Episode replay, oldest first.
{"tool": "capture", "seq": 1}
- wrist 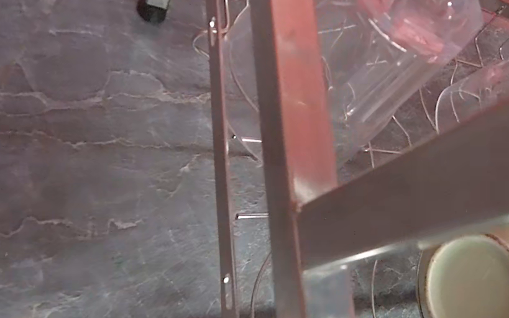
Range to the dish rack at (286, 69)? 9.2 centimetres.
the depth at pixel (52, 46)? 23.4 centimetres.
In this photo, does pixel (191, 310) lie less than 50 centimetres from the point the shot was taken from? Yes.
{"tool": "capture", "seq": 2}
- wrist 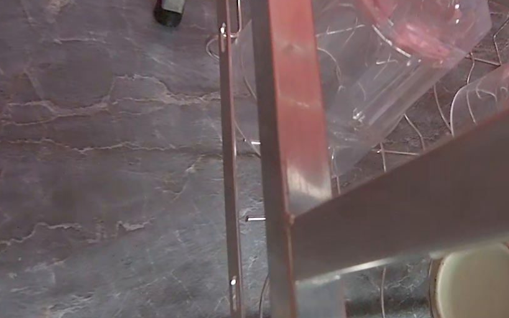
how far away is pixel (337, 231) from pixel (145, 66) 20.9 centimetres.
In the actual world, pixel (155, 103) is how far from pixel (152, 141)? 2.2 centimetres.
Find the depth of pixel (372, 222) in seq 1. 6.4 centimetres.
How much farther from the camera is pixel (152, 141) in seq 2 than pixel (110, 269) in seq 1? 3.4 centimetres.
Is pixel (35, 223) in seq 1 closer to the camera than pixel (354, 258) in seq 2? No.
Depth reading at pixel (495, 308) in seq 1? 15.9 centimetres.
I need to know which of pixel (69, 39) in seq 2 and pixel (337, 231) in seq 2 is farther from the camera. Pixel (69, 39) in seq 2.
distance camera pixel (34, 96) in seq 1 22.2 centimetres.
